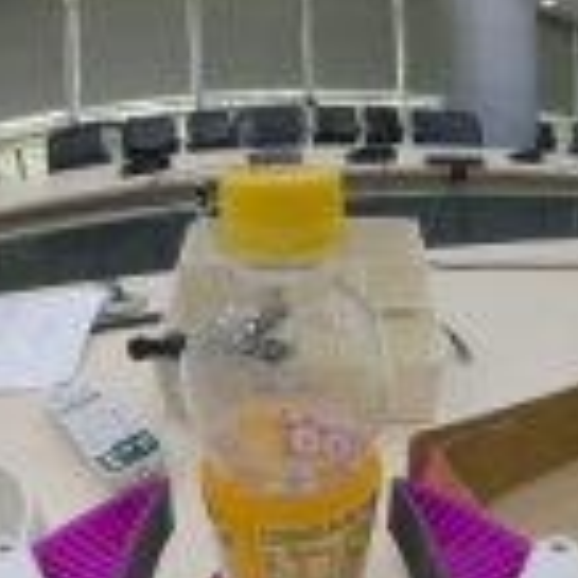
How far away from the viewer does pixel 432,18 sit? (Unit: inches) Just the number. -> 218.9
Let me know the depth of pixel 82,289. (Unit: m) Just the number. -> 0.615
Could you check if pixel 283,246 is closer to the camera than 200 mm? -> Yep.
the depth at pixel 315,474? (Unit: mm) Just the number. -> 116
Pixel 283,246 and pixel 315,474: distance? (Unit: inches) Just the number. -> 2.4
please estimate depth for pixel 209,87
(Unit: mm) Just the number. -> 4886
